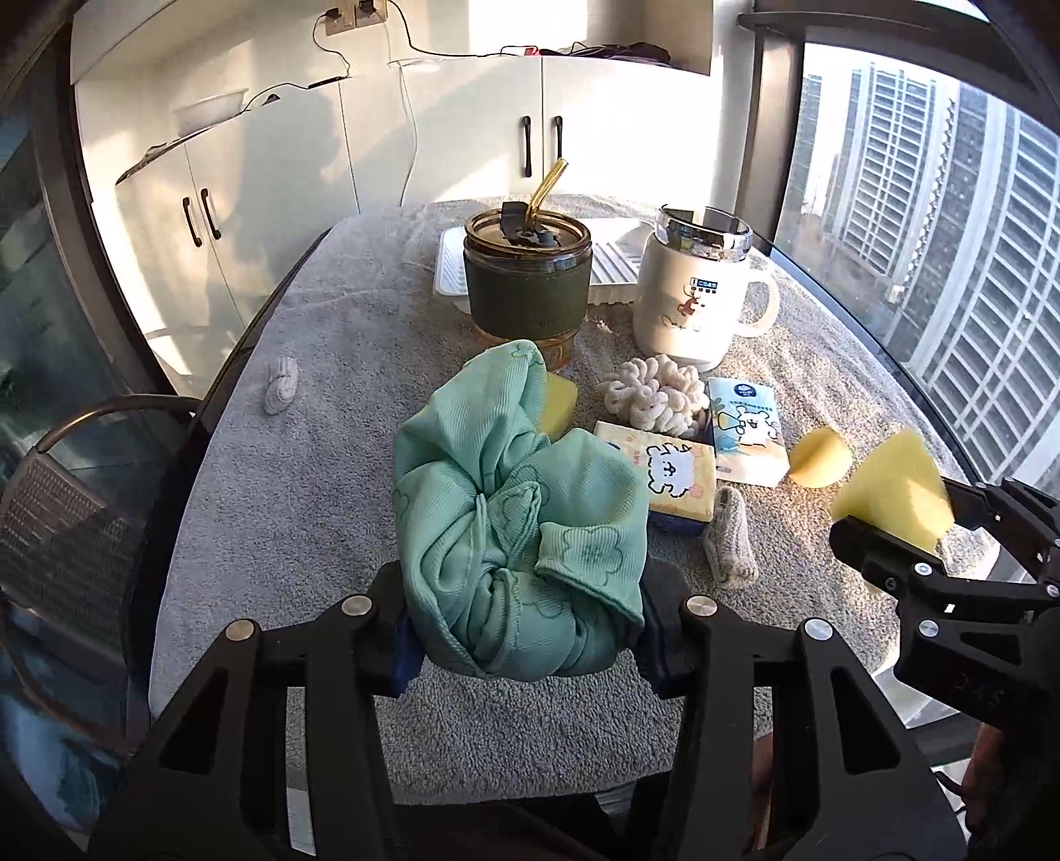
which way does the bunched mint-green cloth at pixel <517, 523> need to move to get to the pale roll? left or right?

left

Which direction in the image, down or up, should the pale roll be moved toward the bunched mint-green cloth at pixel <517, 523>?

down

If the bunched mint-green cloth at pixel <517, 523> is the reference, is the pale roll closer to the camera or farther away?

farther

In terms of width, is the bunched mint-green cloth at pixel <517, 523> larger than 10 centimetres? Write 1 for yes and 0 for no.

0

